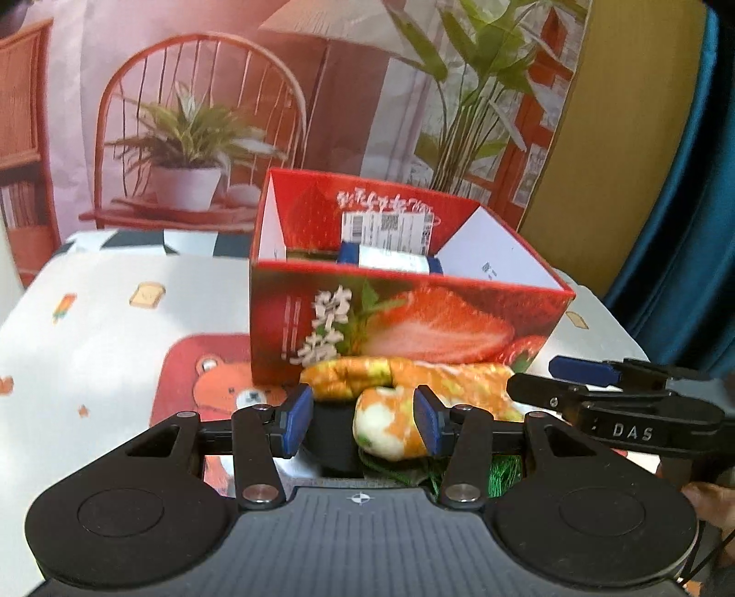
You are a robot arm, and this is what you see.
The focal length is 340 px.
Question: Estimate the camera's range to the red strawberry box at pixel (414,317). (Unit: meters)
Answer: 0.261 metres

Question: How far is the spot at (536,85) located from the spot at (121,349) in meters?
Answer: 0.760 metres

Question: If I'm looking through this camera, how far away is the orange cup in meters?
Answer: This photo doesn't show any orange cup.

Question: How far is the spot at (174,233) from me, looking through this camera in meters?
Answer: 0.455 metres

